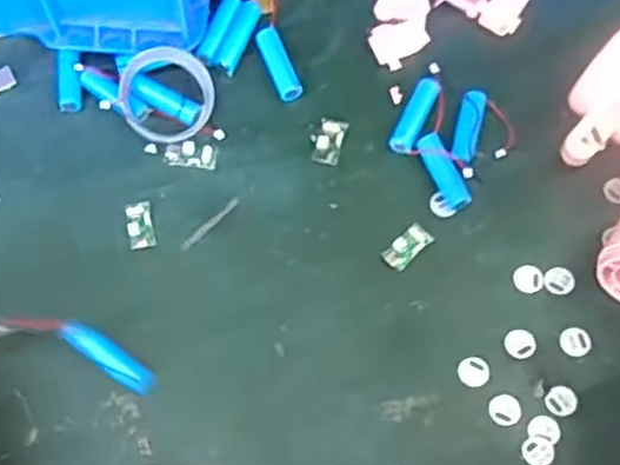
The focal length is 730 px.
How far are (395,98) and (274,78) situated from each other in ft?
0.258

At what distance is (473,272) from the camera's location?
445mm

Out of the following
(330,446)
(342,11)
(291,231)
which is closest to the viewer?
(330,446)

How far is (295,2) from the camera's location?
1.669 feet

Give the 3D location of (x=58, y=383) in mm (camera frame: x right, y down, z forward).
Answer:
(-146, 87, 401)

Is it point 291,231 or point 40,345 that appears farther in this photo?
point 291,231

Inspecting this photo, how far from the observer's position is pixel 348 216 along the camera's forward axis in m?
0.452

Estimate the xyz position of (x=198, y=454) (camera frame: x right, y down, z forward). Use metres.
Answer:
(-0.063, 0.125, 0.392)

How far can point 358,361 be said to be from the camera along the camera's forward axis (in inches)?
16.54

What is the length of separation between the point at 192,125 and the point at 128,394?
17.5cm

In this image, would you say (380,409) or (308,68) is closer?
(380,409)

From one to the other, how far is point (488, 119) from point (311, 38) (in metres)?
0.126

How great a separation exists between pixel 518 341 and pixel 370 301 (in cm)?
8.7

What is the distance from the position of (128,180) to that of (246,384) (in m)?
0.149

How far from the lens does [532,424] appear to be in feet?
1.341

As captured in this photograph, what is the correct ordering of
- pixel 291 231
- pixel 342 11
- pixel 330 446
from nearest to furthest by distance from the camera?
1. pixel 330 446
2. pixel 291 231
3. pixel 342 11

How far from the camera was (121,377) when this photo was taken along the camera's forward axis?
40.2 centimetres

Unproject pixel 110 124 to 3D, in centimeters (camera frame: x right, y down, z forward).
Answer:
(-12.9, -6.8, 46.7)

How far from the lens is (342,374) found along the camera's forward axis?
1.368ft

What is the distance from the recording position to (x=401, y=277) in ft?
1.445

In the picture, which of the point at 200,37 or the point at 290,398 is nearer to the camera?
the point at 290,398

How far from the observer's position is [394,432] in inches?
15.89

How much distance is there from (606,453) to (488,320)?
95 millimetres
